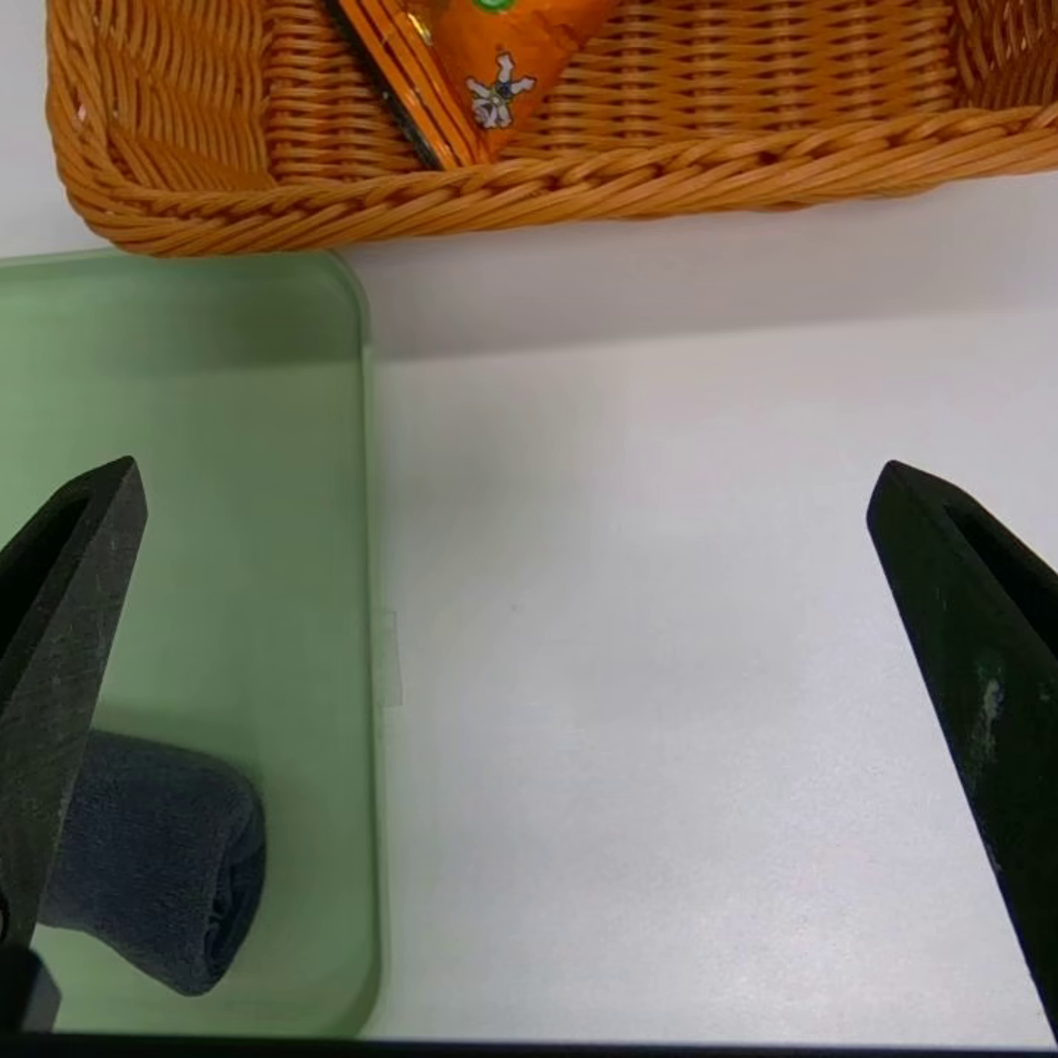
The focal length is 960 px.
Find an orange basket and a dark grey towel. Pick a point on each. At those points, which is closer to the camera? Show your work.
Orange basket: pixel (736, 105), depth ≈ 30.8 cm
Dark grey towel: pixel (155, 883), depth ≈ 26.2 cm
Depths: 26.2 < 30.8
Closer to the camera: dark grey towel
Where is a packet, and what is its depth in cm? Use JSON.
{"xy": [468, 56], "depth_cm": 28.4}
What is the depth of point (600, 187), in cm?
23.1
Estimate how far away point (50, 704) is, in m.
0.087
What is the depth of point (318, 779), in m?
0.309
